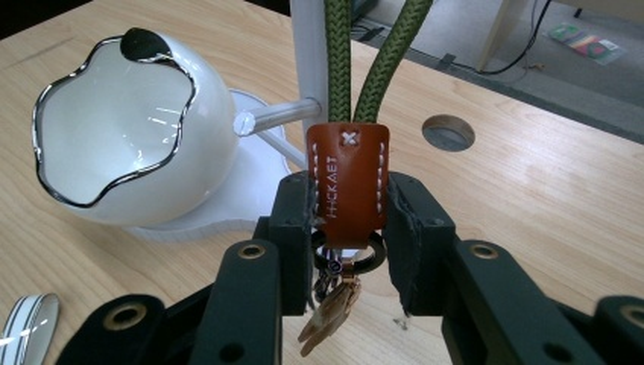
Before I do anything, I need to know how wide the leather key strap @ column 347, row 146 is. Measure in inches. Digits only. 0.8
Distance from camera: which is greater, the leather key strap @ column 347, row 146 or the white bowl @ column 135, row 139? white bowl
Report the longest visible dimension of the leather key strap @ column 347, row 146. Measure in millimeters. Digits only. 35
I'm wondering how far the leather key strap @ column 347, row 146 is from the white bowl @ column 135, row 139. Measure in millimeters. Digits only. 245
